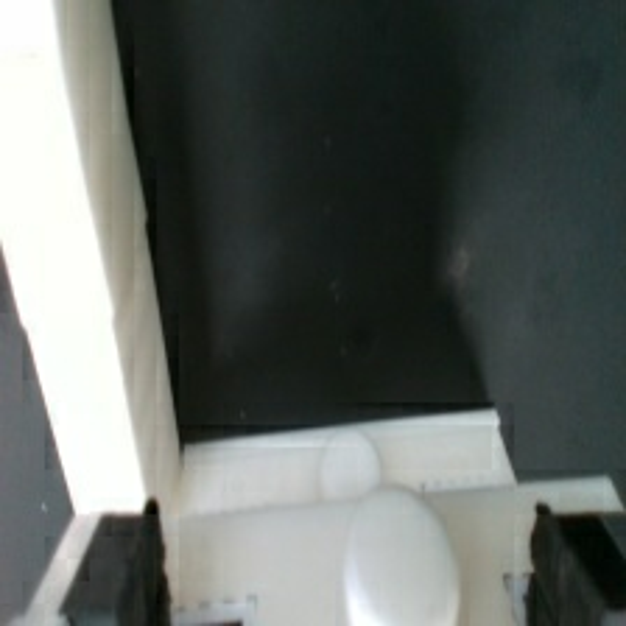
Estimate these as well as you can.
Q1. What's the z-distance of the spot at (85, 336) from the camera?
A1. approximately 4.2 in

Q2. Please report the distance between the lens and the spot at (149, 406).
A2. approximately 5.1 in

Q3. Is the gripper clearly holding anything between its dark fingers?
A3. No, it isn't clearly holding anything, though a pale, rounded part is visible between its fingers.

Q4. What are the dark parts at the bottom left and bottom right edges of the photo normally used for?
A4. Gripping objects

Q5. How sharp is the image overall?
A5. Blurry and low-resolution

Q6. Is the spot at (20, 278) at a shallower depth than the spot at (294, 314)? Reply YES or NO.
A6. YES

Q7. How distant is the spot at (85, 336) from the spot at (20, 278)?
A7. approximately 0.6 in

